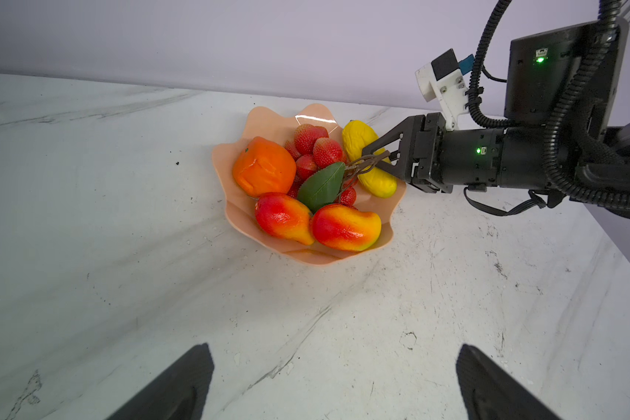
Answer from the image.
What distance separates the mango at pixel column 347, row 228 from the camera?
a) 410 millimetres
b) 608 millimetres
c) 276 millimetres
c)
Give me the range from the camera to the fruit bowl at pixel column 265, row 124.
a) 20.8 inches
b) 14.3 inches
b)
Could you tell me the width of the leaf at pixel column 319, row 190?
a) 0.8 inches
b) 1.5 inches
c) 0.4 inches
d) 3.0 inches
b)
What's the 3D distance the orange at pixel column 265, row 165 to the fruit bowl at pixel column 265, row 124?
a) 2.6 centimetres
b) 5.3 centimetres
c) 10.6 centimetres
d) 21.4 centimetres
c)
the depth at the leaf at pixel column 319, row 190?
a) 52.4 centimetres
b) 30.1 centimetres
b)
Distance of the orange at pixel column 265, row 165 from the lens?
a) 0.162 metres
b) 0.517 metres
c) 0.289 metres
c)
